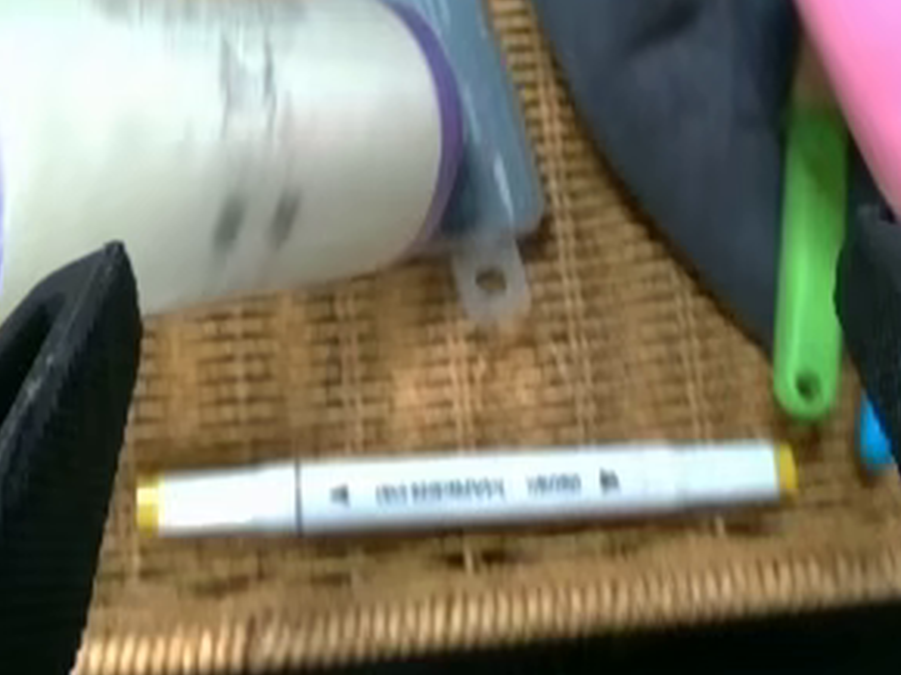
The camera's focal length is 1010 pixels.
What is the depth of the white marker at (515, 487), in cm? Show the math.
Actual size ≈ 14.9 cm
Edges: (137, 505), (792, 475)
Size in the image = √((792 - 137)² + (505 - 475)²) = 656 px
Depth = focal length · actual size / size in the image = 1010 · 14.9 / 656 = 22.9 cm
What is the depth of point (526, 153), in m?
0.234
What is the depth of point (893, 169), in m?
0.183
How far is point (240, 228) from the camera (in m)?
0.180
